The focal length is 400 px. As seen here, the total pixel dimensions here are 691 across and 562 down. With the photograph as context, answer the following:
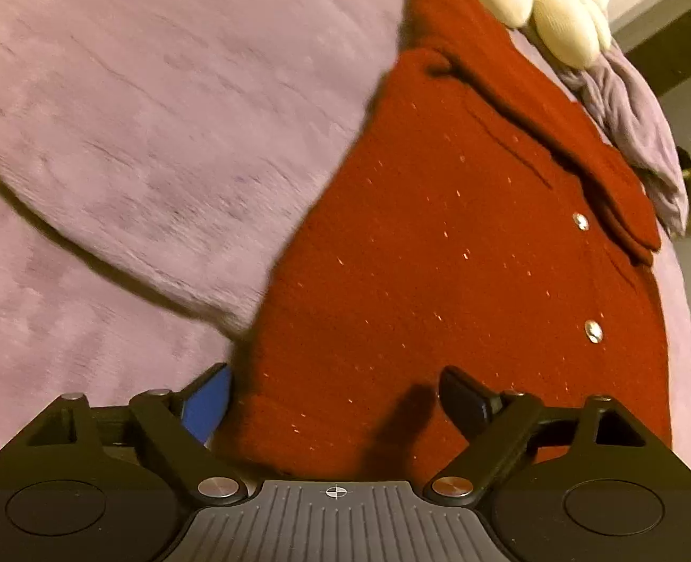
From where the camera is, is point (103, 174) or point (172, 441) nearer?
point (172, 441)

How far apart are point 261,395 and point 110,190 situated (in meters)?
0.09

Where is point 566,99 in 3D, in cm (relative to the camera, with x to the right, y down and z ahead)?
(30.5, -24.7, 44.5)

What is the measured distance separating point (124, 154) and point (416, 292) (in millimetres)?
132

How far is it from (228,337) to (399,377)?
0.226 ft

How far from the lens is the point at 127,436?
0.270 ft

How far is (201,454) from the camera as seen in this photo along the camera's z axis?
0.07 m

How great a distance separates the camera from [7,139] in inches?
3.80

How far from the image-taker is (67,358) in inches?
4.06

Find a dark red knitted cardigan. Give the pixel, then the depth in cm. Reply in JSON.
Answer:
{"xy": [440, 254], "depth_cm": 19.1}

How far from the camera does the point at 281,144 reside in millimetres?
168

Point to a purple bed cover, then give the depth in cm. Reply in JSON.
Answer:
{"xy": [94, 83], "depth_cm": 12.4}

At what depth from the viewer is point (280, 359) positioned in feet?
0.45

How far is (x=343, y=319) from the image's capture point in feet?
0.49

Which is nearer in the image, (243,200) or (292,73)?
(243,200)

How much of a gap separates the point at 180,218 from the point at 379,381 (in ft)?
0.31

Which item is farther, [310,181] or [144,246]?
[310,181]

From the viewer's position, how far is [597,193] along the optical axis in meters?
0.35

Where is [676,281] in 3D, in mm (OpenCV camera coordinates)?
(645, 3, 576)
